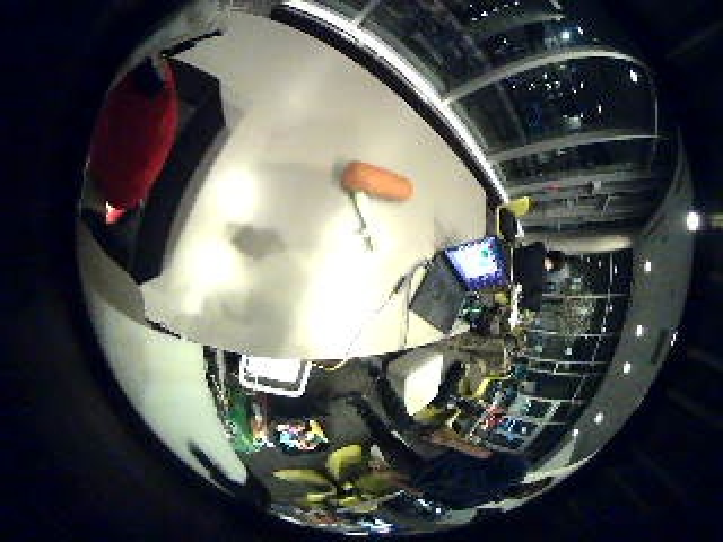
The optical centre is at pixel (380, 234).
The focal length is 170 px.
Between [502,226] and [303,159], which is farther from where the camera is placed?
[502,226]

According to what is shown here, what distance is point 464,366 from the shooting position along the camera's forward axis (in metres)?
1.903

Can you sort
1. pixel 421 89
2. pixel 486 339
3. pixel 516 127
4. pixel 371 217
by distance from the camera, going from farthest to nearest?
1. pixel 516 127
2. pixel 421 89
3. pixel 486 339
4. pixel 371 217

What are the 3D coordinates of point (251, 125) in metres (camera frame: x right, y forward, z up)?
(-0.303, 0.286, 0.233)

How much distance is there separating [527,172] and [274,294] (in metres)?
4.500

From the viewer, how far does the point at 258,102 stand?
28.8 centimetres

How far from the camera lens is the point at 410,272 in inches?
22.49

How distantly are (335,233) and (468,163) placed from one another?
2.838m

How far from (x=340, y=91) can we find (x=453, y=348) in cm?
193.3

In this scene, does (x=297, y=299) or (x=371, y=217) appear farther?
(x=371, y=217)

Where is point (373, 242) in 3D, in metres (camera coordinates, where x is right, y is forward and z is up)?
(-0.027, 0.474, -0.045)

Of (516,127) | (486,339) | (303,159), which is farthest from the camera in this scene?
(516,127)

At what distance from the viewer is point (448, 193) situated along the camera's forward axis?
0.754 metres

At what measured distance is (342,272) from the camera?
41.8cm

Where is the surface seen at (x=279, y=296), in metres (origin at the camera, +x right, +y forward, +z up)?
(-0.229, 0.318, -0.155)

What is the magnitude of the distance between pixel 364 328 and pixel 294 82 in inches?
28.72

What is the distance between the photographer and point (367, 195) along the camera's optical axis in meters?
0.481

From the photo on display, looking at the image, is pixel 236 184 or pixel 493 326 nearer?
pixel 236 184

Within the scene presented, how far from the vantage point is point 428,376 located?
112.0 centimetres

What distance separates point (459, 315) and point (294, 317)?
2.575 ft

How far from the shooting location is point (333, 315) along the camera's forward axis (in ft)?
1.285

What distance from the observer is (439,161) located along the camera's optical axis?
2.383 ft

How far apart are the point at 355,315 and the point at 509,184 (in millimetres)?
3635
